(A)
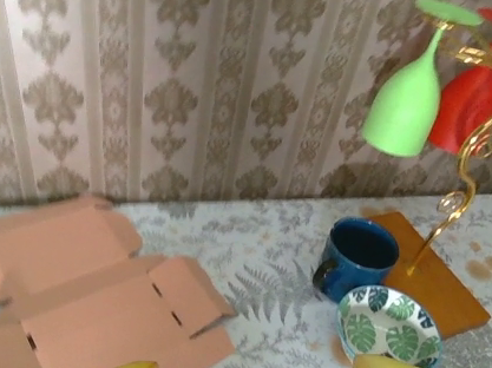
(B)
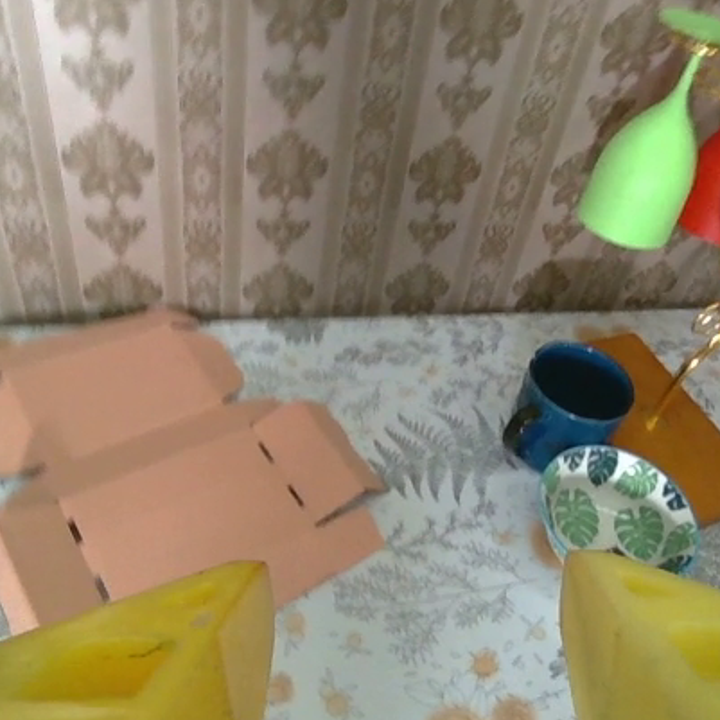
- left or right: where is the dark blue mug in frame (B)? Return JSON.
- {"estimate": "right"}
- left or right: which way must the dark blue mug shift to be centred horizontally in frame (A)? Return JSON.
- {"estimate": "left"}
